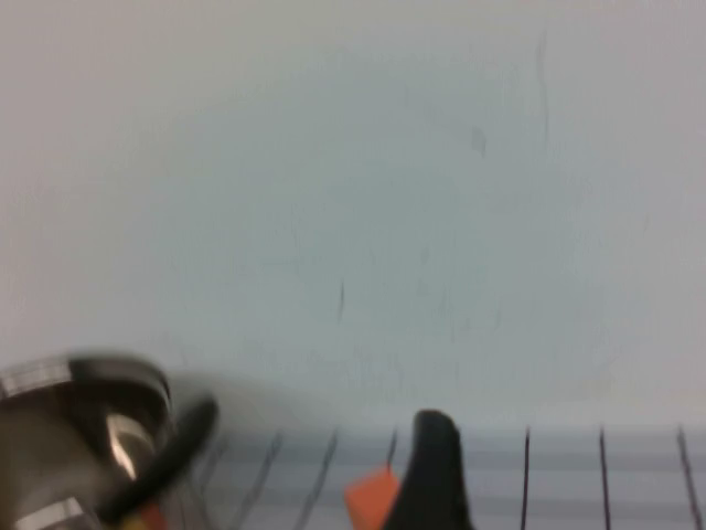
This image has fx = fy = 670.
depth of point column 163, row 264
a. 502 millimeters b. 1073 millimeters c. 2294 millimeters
a
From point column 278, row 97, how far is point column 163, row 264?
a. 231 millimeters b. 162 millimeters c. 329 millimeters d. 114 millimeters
b
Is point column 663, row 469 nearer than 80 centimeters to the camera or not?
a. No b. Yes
b
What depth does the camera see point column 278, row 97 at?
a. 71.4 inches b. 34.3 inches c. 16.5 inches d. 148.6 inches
c
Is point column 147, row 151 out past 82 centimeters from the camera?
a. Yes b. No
b
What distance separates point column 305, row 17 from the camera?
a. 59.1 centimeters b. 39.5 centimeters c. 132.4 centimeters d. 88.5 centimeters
b
